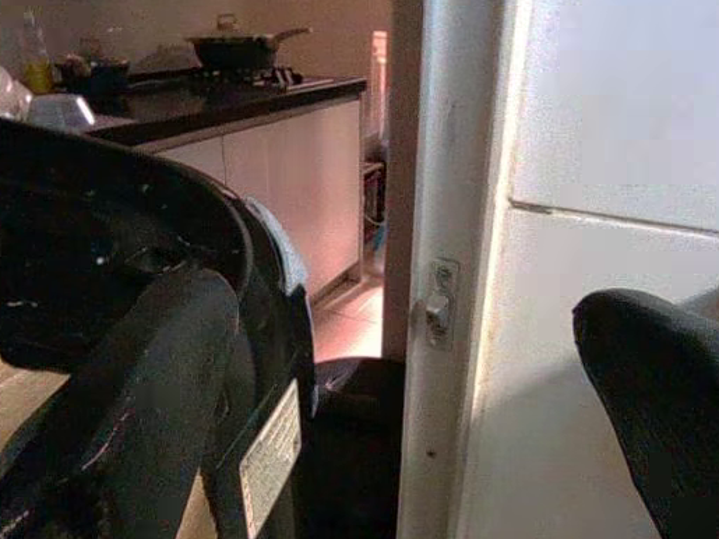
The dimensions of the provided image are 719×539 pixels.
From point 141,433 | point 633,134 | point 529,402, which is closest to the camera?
point 141,433

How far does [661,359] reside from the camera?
0.08 metres

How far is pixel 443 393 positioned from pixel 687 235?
0.594ft

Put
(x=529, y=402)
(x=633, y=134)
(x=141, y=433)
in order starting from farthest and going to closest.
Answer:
1. (x=529, y=402)
2. (x=633, y=134)
3. (x=141, y=433)

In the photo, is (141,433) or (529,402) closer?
(141,433)

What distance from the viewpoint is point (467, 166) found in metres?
0.32

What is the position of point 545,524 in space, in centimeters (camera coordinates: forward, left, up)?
(41.2, -13.3, -18.3)

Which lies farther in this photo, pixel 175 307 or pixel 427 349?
pixel 427 349

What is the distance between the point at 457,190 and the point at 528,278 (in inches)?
2.68

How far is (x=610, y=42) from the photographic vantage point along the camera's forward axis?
0.27 metres

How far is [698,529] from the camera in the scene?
71 millimetres

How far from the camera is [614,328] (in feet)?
0.30

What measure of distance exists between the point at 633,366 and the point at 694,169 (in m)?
0.24

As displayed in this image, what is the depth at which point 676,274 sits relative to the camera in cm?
30.5

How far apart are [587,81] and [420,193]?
10.9 centimetres

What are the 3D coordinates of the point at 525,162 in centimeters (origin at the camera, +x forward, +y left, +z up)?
(30.9, -9.1, 5.8)

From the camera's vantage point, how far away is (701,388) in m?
0.07

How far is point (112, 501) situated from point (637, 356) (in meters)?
0.07

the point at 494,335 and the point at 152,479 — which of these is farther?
the point at 494,335

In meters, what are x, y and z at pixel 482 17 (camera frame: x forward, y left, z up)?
(0.283, -0.062, 0.128)

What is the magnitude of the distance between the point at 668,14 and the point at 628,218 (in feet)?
0.34

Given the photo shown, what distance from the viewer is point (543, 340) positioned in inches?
13.84

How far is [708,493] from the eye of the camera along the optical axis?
6.9 centimetres
